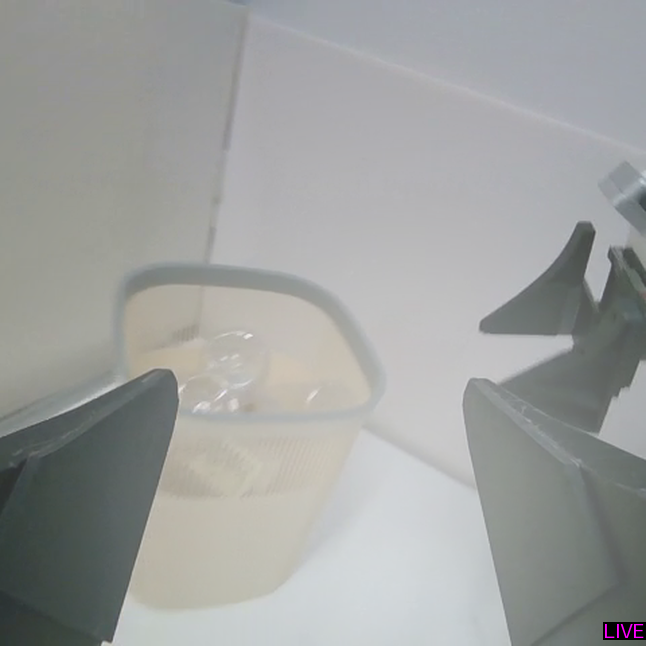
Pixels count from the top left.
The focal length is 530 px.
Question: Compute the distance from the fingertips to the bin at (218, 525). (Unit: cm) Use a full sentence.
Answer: The distance from the fingertips to the bin at (218, 525) is 38.1 centimeters.

